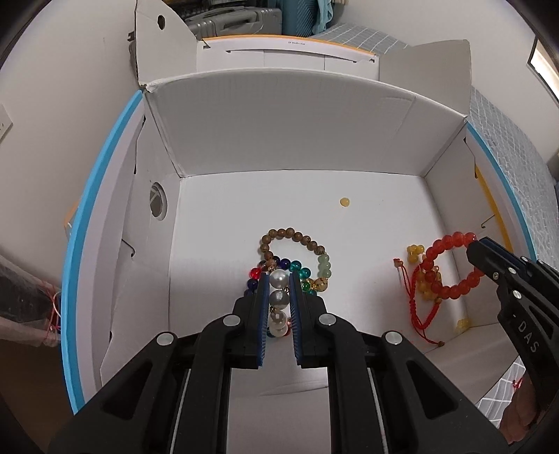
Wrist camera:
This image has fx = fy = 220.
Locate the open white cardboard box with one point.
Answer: (279,139)
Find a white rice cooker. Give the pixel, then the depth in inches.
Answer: White rice cooker not found
